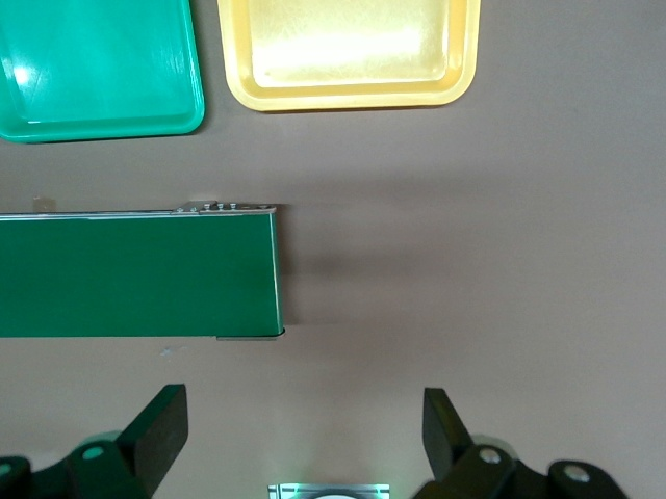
### If I drew a straight line from the spot at x=295, y=315 to the spot at x=106, y=137, how long would it be (inches)?
approx. 12.8 inches

### Length of the straight line joining the spot at x=396, y=82 and the spot at x=152, y=124 (inches)?
approx. 11.1 inches

### How far apart are the spot at x=328, y=130 and the spot at x=31, y=268 in real space, point to point (inches)?
approx. 15.0 inches

### Who's closer to the camera, the spot at x=152, y=124 or the spot at x=295, y=315?
the spot at x=152, y=124

